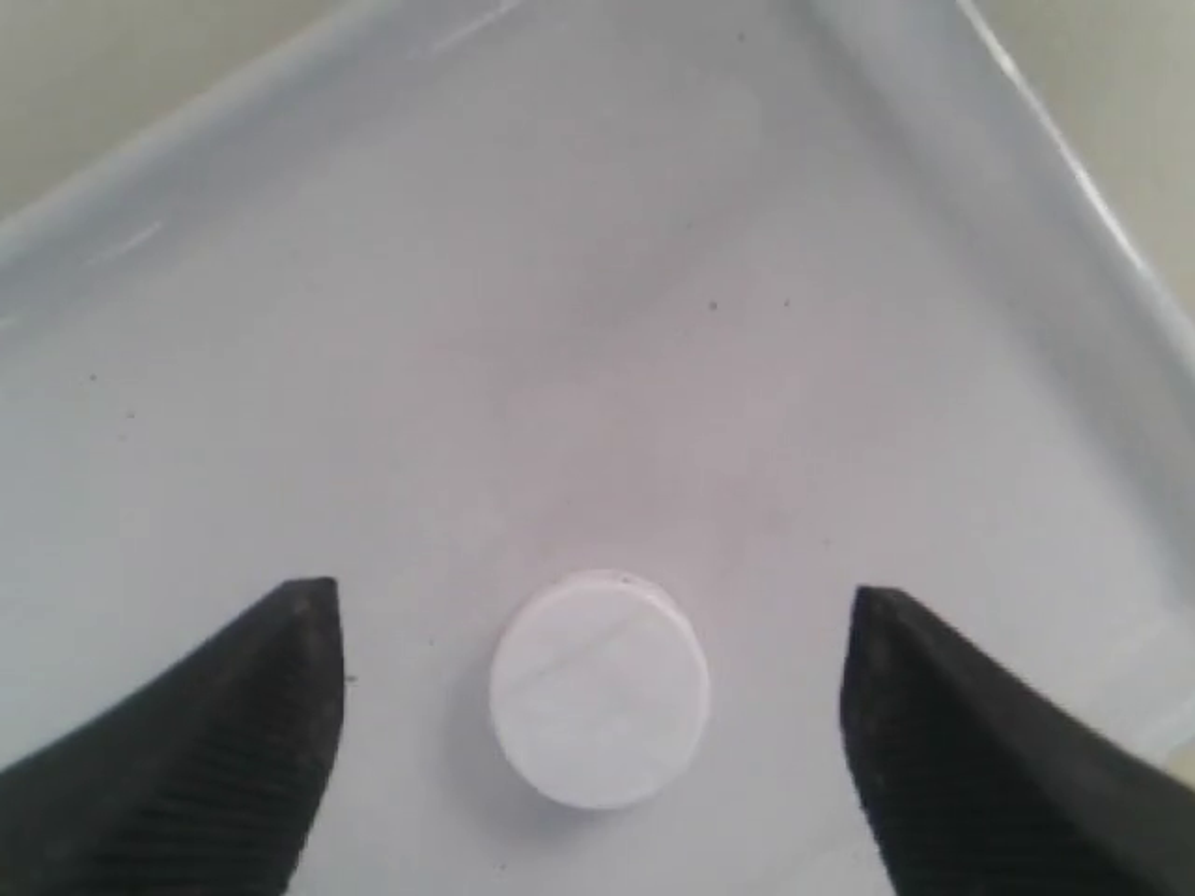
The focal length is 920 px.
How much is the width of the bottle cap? 39 mm
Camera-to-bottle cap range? 161 mm
